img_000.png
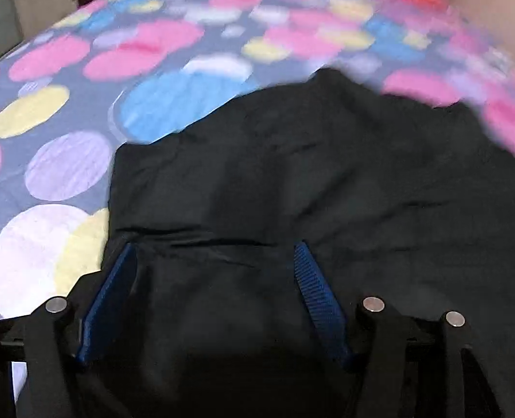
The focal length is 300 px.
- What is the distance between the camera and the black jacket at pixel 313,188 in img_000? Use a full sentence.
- From where the picture was taken, the black jacket at pixel 313,188 in img_000 is about 17.1 centimetres away.
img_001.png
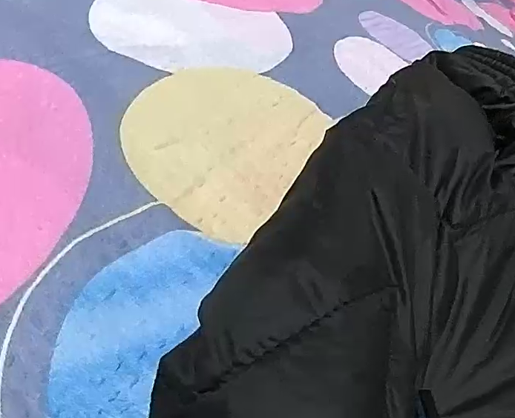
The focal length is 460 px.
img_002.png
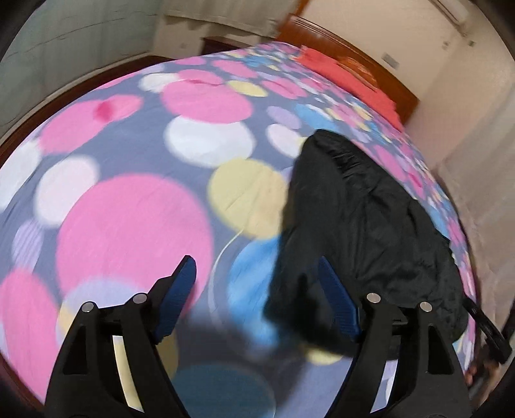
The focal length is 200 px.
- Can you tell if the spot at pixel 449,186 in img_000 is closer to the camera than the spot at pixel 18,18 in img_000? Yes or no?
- Yes
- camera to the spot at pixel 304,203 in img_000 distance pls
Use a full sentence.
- The spot at pixel 304,203 in img_000 is at a depth of 16.5 centimetres.
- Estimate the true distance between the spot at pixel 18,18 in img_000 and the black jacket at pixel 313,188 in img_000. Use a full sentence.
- From the spot at pixel 18,18 in img_000 to the black jacket at pixel 313,188 in img_000 it is 246.0 centimetres.
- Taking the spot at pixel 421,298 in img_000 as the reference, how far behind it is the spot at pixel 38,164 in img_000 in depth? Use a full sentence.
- Seen from the camera, the spot at pixel 38,164 in img_000 lies further off than the spot at pixel 421,298 in img_000 by about 5.5 centimetres.
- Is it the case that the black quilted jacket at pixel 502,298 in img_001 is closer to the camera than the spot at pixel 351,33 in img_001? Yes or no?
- Yes
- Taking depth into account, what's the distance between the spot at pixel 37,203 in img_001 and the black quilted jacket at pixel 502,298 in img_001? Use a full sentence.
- Measured in 3D, the distance from the spot at pixel 37,203 in img_001 to the black quilted jacket at pixel 502,298 in img_001 is 16.0 centimetres.
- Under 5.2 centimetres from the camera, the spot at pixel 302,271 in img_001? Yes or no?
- No
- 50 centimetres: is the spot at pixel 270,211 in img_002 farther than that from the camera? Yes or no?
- No
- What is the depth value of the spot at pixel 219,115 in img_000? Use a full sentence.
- The camera sees the spot at pixel 219,115 in img_000 at a depth of 20.6 centimetres.
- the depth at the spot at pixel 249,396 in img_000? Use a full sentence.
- The spot at pixel 249,396 in img_000 sits 10.6 centimetres from the camera.
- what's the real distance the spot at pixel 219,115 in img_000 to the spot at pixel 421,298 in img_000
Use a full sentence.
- The 3D distance between the spot at pixel 219,115 in img_000 and the spot at pixel 421,298 in img_000 comes to 17.8 centimetres.
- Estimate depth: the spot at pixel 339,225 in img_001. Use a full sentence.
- The spot at pixel 339,225 in img_001 sits 12.5 centimetres from the camera.
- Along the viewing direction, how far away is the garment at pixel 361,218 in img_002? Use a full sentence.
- The garment at pixel 361,218 in img_002 sits 20.9 centimetres from the camera.
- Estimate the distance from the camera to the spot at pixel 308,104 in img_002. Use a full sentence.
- Along the camera's viewing axis, the spot at pixel 308,104 in img_002 is 50.9 centimetres out.
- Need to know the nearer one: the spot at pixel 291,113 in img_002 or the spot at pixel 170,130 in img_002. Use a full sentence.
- The spot at pixel 291,113 in img_002 and the spot at pixel 170,130 in img_002 differ in depth, and the closer of them is the spot at pixel 170,130 in img_002.
